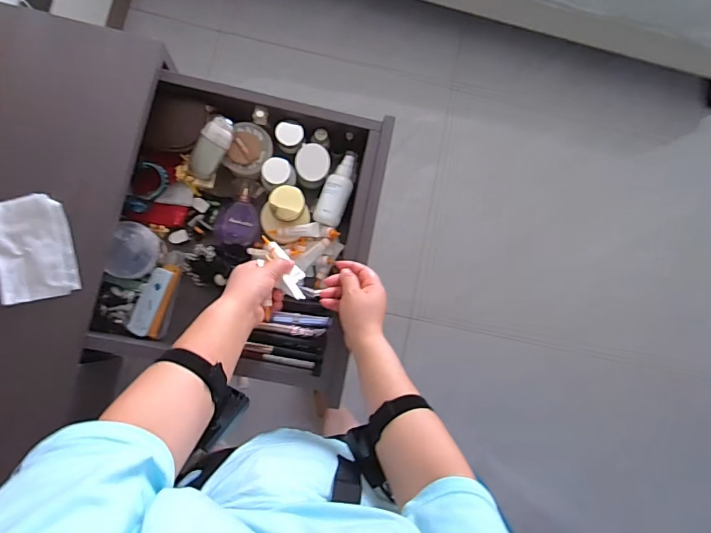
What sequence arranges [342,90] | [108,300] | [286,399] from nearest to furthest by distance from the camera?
[108,300] → [286,399] → [342,90]

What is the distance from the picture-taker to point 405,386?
0.515 m

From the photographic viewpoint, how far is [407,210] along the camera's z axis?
149.8 cm

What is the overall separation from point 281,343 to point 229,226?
0.207m

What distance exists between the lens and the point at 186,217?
708mm

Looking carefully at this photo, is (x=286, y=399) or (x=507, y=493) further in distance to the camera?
(x=507, y=493)

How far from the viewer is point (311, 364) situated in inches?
27.75

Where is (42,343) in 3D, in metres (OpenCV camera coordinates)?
(-0.410, 0.100, 0.572)

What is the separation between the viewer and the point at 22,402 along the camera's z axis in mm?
563

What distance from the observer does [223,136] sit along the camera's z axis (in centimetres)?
66.0

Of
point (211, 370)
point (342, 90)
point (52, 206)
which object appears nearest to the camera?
point (211, 370)

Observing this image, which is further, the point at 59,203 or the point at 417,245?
the point at 417,245

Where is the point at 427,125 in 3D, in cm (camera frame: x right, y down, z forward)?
(25.7, -50.4, 156.4)

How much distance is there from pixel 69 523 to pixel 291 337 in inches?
17.49

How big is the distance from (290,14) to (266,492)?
1.700 m

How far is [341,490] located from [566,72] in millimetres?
1697

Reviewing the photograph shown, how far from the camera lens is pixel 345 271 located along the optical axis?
0.613 metres

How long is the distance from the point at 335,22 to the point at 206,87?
3.870 ft

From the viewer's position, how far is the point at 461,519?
366 millimetres

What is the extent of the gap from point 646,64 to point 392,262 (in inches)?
44.55

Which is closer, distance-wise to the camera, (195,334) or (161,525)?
(161,525)

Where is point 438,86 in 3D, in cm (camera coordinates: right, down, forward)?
(29.8, -64.8, 157.3)

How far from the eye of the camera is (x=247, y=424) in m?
1.306
